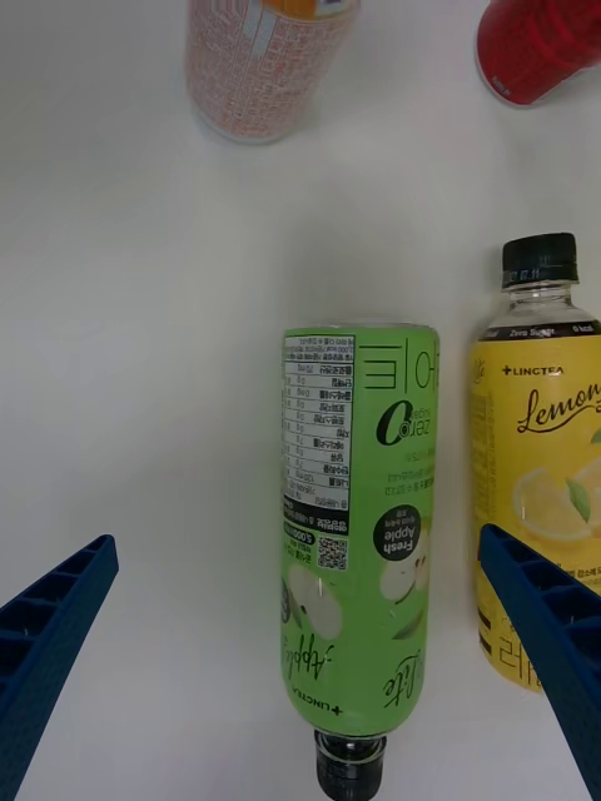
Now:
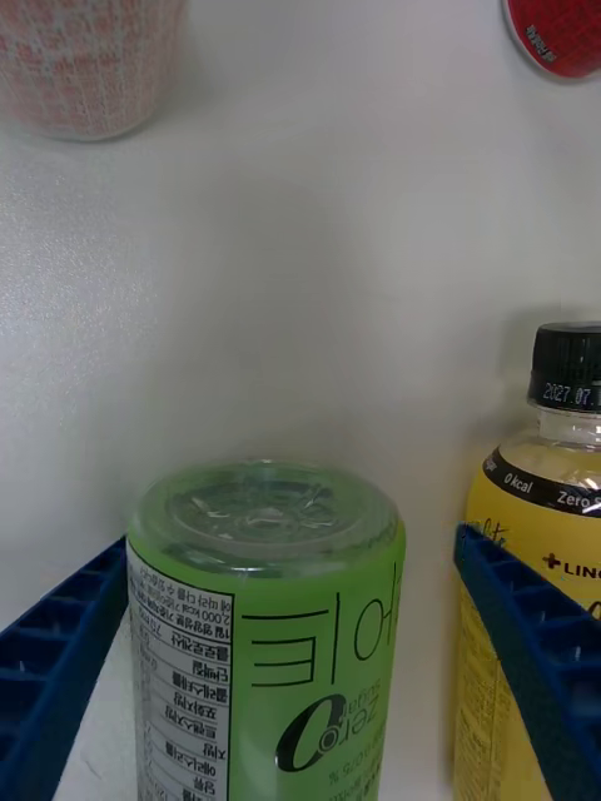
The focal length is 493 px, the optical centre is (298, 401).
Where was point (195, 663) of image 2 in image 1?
[333, 380]
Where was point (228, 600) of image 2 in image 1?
[352, 338]
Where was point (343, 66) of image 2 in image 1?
[386, 105]
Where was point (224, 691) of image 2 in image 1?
[349, 393]
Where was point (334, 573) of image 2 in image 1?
[404, 328]
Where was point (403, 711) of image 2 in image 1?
[443, 539]
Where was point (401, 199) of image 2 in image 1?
[421, 178]
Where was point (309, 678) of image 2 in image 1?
[393, 386]
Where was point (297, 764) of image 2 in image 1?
[387, 440]
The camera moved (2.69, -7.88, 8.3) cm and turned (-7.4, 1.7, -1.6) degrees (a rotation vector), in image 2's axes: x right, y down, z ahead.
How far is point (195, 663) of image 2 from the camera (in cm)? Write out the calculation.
In image 1: (333, 380)
Lens distortion: small
Without the rotation = (333, 380) rotated by (7.4, -1.7, 1.6) degrees = (320, 316)
Disparity in y = 316 − 663 = -347 px
Pixels from centre = 316 − 401 = -85 px
Depth = (focal length × move down − pixels from centre × move ahead) / disparity = (493 × (-7.88) − (-85) × 8.3) / (-347) = (-3884.84 − (-705.5)) / (-347) = -3179.34 / (-347) = 9.2 cm
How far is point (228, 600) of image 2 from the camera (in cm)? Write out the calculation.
In image 1: (352, 338)
Lens distortion: small
Without the rotation = (352, 338) rotated by (7.4, -1.7, 1.6) degrees = (341, 273)
Disparity in y = 273 − 600 = -327 px
Pixels from centre = 273 − 401 = -128 px
Depth = (focal length × move down − pixels from centre × move ahead) / disparity = (493 × (-7.88) − (-128) × 8.3) / (-327) = (-3884.84 − (-1062.4)) / (-327) = -2822.44 / (-327) = 8.6 cm
